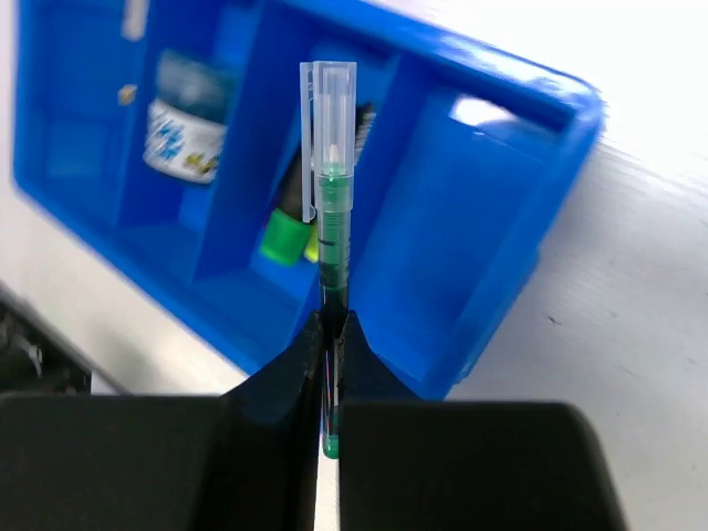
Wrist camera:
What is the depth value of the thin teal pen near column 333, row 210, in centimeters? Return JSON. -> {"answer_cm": 12.7}
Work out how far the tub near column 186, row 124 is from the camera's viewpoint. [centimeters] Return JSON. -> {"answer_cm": 25.3}
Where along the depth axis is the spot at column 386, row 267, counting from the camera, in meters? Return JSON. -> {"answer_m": 0.283}
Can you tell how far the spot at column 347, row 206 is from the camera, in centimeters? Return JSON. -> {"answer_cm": 12.9}
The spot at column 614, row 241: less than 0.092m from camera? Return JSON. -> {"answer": false}
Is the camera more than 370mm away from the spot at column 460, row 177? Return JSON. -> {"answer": false}
